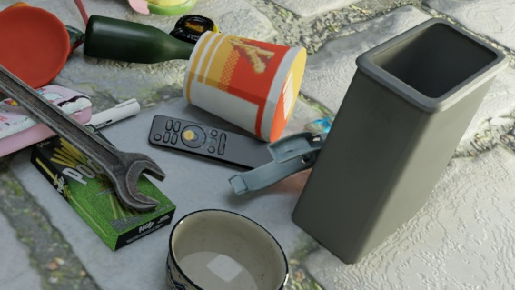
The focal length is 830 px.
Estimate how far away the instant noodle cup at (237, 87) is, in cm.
103.6
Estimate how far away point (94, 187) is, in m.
0.87
